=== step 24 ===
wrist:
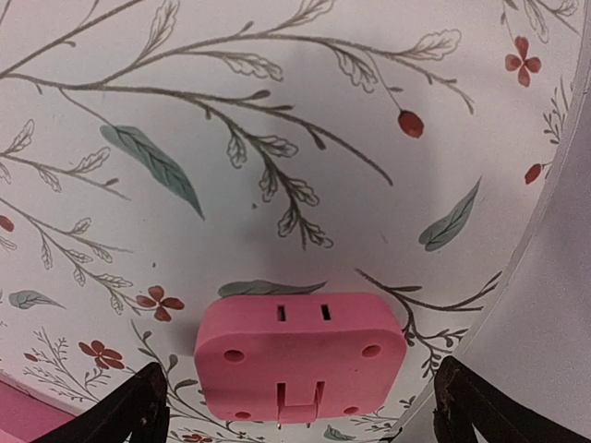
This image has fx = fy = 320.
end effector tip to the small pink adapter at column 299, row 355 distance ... 1.7 cm
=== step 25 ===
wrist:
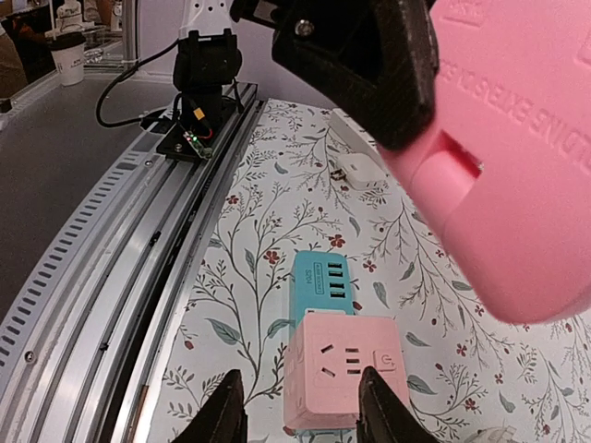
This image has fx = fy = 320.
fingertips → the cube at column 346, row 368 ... 6.9 cm
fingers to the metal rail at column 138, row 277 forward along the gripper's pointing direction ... 16.0 cm
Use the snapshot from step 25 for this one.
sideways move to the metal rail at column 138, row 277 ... left by 15.0 cm
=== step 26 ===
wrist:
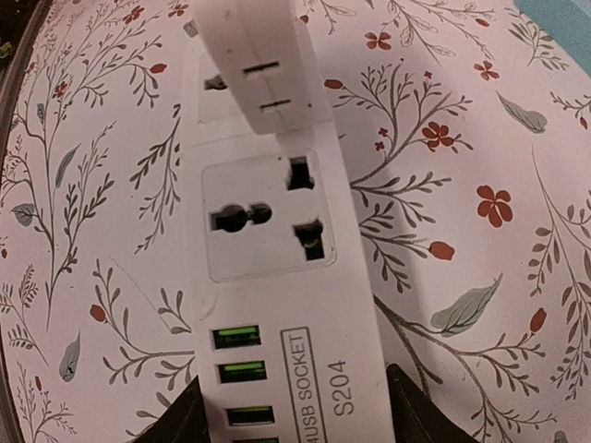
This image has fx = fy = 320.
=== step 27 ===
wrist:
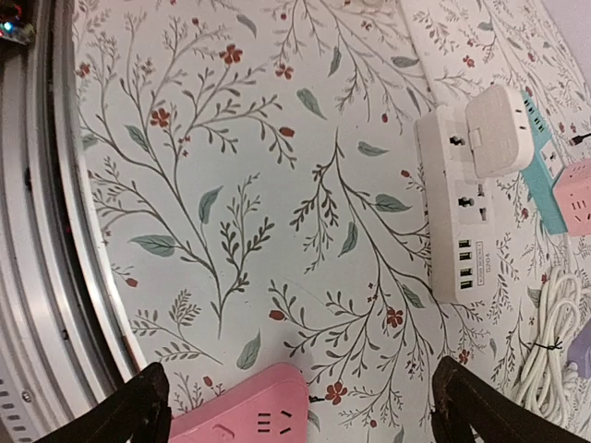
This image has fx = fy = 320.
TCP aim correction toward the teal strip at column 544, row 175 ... right by 24.9 cm, up by 2.4 cm
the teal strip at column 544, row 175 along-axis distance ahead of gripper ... 18.0 cm
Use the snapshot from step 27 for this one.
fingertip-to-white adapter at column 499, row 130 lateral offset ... right by 14.3 cm
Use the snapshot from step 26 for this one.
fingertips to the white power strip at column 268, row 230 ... left by 0.9 cm, up by 4.9 cm, forward by 1.3 cm
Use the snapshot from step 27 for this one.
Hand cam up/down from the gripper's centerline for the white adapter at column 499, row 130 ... up
